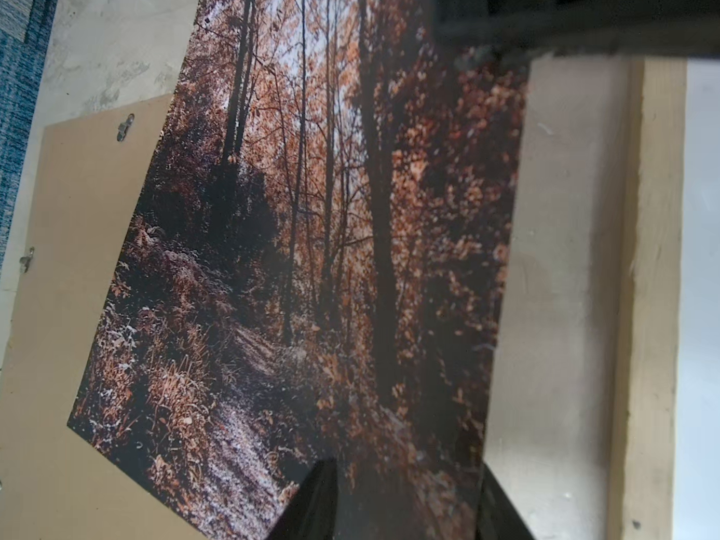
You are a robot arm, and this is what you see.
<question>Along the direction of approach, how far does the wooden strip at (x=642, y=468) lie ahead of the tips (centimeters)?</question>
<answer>Around 2.9 cm forward.</answer>
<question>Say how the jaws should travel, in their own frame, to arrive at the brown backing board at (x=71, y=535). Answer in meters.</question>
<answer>The gripper should go 0.226 m to the left, 0.168 m down and 0.082 m forward.</answer>
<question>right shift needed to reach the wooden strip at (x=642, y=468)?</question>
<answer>Yes.</answer>
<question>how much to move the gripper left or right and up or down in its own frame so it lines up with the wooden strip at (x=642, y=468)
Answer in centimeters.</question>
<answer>The sideways and vertical offset from the gripper's axis to the wooden strip at (x=642, y=468) is 9.7 cm to the right and 3.7 cm down.</answer>
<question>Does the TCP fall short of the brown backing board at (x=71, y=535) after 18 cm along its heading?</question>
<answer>No.</answer>
